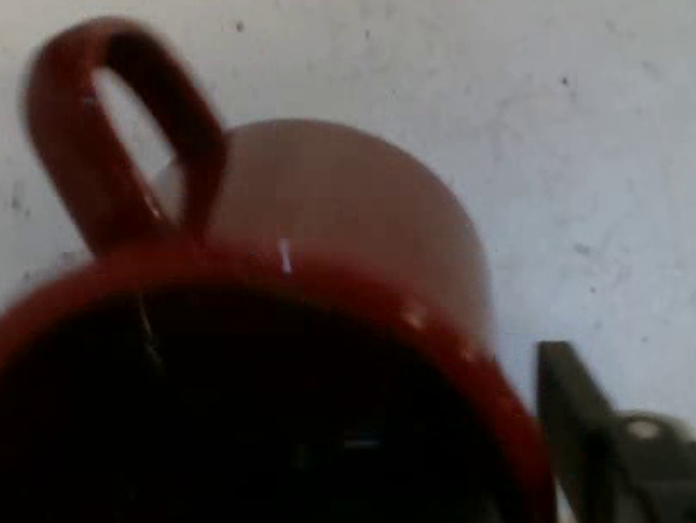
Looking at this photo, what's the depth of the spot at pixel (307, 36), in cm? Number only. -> 28.4
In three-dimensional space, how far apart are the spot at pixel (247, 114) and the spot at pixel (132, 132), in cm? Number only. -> 3.3
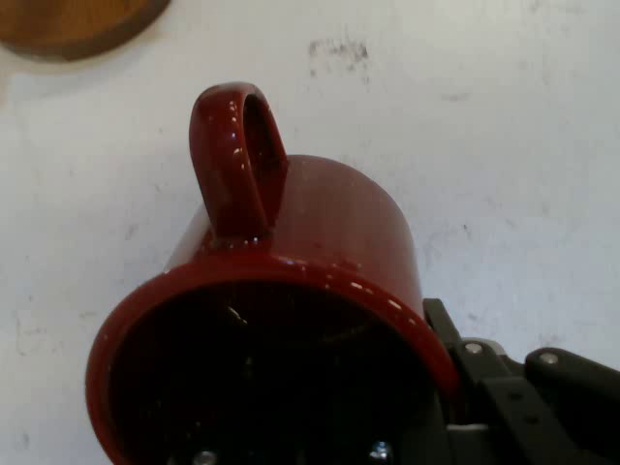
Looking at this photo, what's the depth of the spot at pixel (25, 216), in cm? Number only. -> 32.8
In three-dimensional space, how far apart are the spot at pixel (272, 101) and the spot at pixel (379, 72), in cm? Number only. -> 6.2
